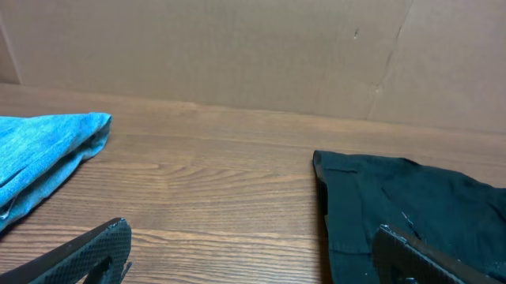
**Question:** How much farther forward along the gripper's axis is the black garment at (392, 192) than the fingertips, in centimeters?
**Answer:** The along-axis distance from the fingertips to the black garment at (392, 192) works out to 21.6 centimeters.

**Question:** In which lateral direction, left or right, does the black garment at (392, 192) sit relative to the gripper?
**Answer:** Relative to the gripper, the black garment at (392, 192) is on the right.

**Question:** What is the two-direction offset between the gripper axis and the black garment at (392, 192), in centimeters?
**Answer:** In the end effector's frame, pointing the fingers straight at the black garment at (392, 192) calls for a shift of 19.1 centimeters right and 14.4 centimeters down.

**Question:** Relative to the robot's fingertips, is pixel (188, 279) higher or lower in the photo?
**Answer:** In the photo, pixel (188, 279) appears lower than the robot's fingertips.

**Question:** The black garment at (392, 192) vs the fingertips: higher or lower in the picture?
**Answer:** The black garment at (392, 192) is higher in the picture.

